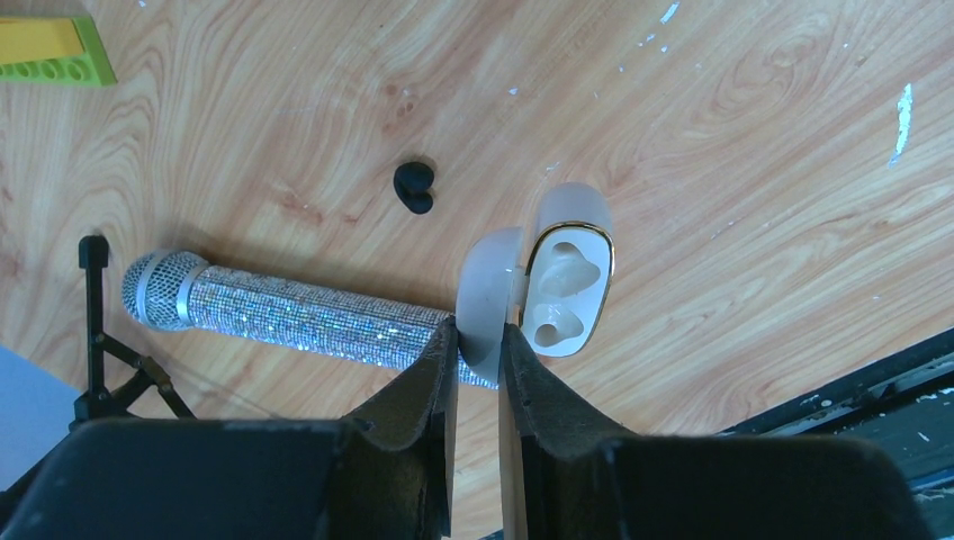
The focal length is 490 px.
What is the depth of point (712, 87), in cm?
20.3
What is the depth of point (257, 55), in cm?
23.4
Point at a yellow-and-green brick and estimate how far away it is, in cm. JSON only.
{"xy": [52, 52], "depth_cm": 22.6}
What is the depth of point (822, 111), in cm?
20.0
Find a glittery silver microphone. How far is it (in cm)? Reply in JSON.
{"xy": [305, 317], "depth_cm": 27.1}
